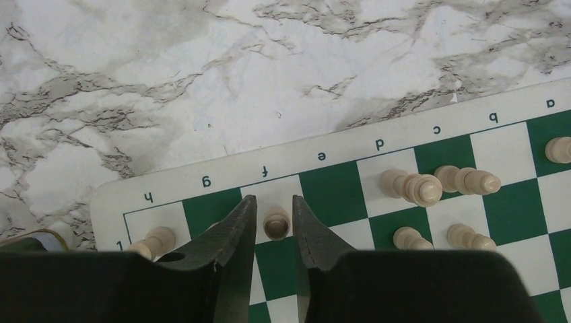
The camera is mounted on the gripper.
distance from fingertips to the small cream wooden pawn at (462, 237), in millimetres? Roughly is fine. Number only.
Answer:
116
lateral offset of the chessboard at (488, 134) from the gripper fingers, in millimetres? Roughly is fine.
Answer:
right by 135
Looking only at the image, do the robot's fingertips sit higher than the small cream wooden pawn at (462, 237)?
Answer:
yes
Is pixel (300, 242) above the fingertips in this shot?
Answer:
no
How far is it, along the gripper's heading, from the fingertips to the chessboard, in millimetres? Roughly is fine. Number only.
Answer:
50
